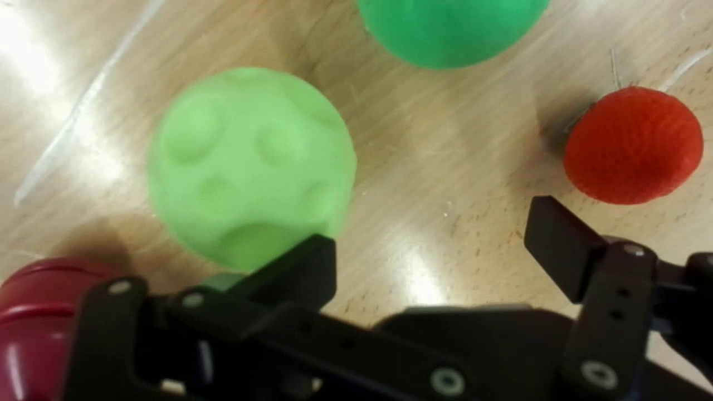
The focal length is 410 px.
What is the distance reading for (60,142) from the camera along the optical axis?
155 mm

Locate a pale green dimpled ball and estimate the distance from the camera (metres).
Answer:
(250,162), 0.118 metres

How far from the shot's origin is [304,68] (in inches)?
6.13

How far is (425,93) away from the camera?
0.165 metres

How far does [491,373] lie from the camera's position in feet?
0.249

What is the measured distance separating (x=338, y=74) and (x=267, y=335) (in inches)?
4.31

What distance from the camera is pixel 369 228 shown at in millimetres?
185

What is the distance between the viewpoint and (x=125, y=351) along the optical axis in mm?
78

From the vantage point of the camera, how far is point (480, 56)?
122 millimetres

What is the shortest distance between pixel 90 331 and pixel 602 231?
0.211 m

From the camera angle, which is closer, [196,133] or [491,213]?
[196,133]

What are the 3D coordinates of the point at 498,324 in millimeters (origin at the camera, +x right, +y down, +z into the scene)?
(30, 26, 88)

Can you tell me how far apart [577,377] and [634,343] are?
0.016m

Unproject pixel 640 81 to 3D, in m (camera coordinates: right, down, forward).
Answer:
(0.120, -0.052, 0.174)

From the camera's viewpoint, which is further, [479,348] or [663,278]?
[663,278]

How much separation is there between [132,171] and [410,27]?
121mm

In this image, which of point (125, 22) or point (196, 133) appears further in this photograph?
point (125, 22)

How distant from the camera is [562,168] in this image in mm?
185

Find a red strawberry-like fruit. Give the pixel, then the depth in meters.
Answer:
[632, 146], 0.142 meters
